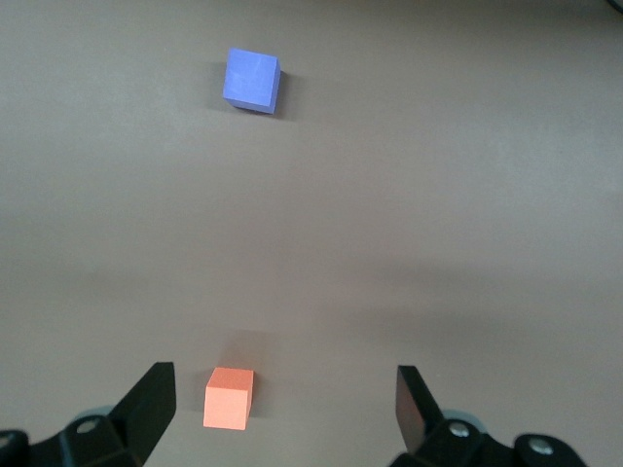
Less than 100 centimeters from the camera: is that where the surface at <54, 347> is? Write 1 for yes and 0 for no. 1
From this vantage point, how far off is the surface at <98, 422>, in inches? 4.5
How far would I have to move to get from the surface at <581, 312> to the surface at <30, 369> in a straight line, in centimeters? 86.0
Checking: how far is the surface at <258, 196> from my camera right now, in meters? 0.543
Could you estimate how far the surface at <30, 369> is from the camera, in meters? 0.578
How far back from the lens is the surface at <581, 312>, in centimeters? 58.1
